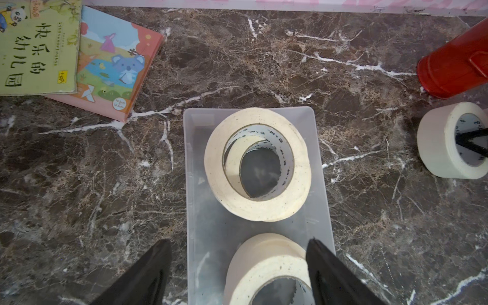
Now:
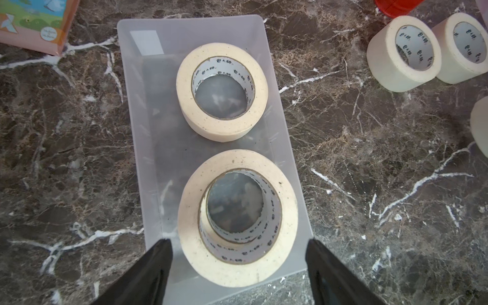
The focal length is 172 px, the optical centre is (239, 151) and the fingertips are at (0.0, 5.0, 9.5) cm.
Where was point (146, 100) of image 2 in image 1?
[193, 169]
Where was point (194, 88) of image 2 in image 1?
[238, 160]
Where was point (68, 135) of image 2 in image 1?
[122, 197]
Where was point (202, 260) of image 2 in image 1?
out of view
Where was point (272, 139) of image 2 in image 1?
[311, 221]
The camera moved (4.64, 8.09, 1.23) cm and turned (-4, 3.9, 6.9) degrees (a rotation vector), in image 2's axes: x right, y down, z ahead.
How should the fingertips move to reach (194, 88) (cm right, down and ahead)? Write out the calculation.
Same point in image 1: (238, 160)
Lens distortion: small
With the camera's turn undone = (238, 160) rotated by (4, -3.9, -6.9) degrees = (227, 149)
Disparity in y = 149 - 88 = 61 px
Pixels from centre = 149 - 151 = -2 px
Depth = (focal length × move down - pixels from centre × move ahead) / disparity = (172 × 8.09 - (-2) × 1.23) / 61 = (1391.48 - (-2.46)) / 61 = 1393.94 / 61 = 22.9 cm
Right of the camera ≈ -5.9 cm
Down from the camera ≈ -7.8 cm
From the fingertips = (right, down, depth) - fingertips = (-5.9, -7.8, 22.9) - (0.0, 5.0, 9.5) = (-5.9, -12.8, 13.4) cm
Between the fingers? no
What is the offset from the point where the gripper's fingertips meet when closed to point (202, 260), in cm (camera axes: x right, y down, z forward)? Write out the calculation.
Same point in image 1: out of view, so can't triangulate
Estimated depth ≈ 14.7 cm
Right of the camera ≈ -3.1 cm
Down from the camera ≈ 8.8 cm
From the fingertips = (right, down, depth) - fingertips = (-3.1, 8.8, 14.7) - (0.0, 5.0, 9.5) = (-3.1, 3.8, 5.2) cm
Between the fingers? no
